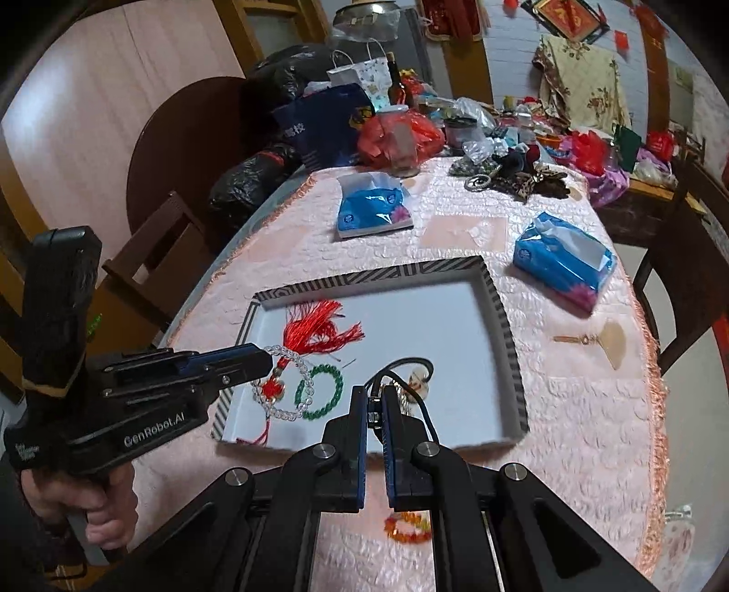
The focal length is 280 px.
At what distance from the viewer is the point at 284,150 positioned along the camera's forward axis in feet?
3.138

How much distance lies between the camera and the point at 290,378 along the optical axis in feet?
1.090

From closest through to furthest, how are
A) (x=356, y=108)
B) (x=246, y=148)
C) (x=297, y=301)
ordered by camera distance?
(x=297, y=301) < (x=356, y=108) < (x=246, y=148)

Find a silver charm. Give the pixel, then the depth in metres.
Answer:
(418, 378), 0.288 metres

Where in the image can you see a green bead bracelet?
(320,390)

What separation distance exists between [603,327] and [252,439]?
1.461ft

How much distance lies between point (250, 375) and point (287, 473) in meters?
0.114

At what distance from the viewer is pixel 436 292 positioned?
0.355 metres

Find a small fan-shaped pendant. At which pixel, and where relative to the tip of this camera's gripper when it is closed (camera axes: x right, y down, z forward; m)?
(603, 341), offset (0.278, -0.014, 0.113)

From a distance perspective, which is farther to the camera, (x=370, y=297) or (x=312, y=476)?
(x=370, y=297)

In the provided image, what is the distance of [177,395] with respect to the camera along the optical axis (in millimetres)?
103

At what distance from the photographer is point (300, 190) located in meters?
0.705

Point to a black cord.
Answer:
(428, 420)

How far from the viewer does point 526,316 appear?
299mm

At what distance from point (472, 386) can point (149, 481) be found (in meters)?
0.470

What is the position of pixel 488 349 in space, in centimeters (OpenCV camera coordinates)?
(13.3, 2.9, 28.7)

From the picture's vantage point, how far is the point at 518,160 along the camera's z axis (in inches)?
17.18

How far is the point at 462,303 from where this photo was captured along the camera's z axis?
333mm

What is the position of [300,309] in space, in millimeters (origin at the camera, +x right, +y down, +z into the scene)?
(-95, -20, 400)

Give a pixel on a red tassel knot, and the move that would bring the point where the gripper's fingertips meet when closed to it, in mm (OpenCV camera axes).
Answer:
(318, 332), offset (-65, -24, 237)

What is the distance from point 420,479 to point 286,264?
47.9 cm

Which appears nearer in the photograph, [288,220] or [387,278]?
[387,278]

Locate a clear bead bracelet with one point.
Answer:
(296, 395)
